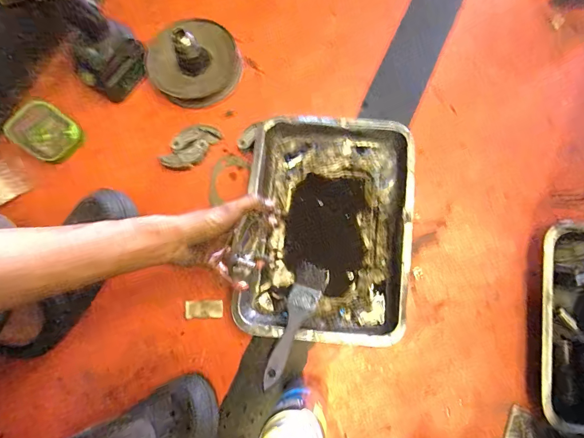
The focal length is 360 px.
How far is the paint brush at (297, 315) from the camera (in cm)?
50.9
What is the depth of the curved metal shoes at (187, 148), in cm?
61.5
